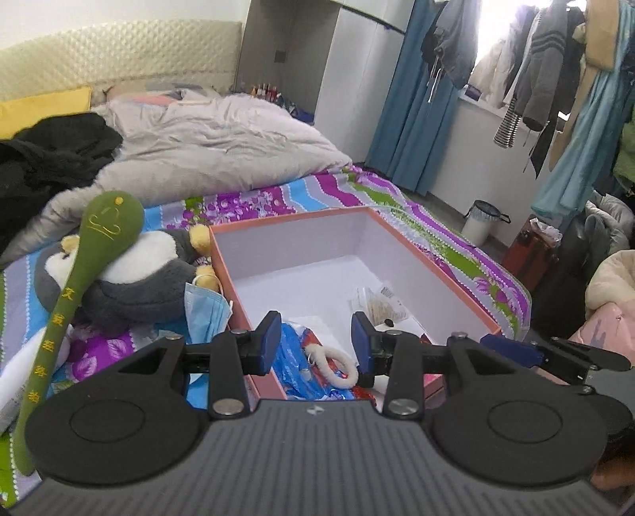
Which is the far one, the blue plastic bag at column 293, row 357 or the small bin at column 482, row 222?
small bin
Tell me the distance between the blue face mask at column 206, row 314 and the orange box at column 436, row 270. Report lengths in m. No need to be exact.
0.35
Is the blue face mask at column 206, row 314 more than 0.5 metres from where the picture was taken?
No
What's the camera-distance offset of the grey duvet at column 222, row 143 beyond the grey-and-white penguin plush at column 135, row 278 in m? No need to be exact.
0.51
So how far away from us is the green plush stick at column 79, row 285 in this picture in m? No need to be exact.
0.30
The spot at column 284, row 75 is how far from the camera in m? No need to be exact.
1.96
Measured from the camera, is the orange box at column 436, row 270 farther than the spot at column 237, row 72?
No
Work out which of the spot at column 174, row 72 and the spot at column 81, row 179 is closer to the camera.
spot at column 81, row 179
